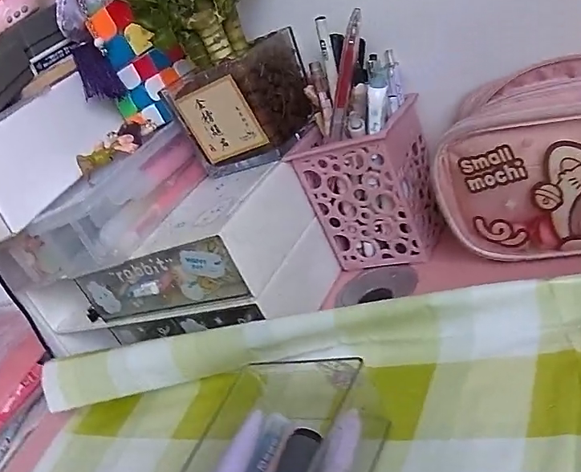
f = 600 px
The scene depth at pixel (177,247) is 36.3cm.
Pixel (252,450) has a depth from the camera of 28.2cm.
The scene depth at pixel (328,269) is 43.2cm.
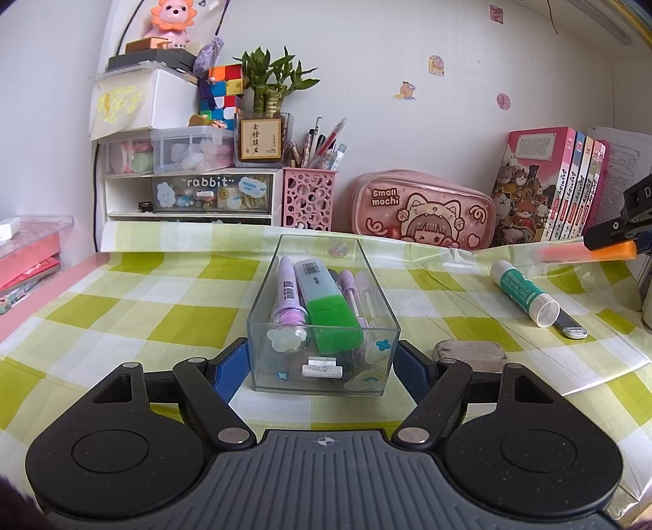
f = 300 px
The scene depth at pixel (238,193) is 32.2cm.
Pixel (494,69) has a depth from the camera of 39.3cm.
The scene depth at pixel (337,245) is 33.6cm.
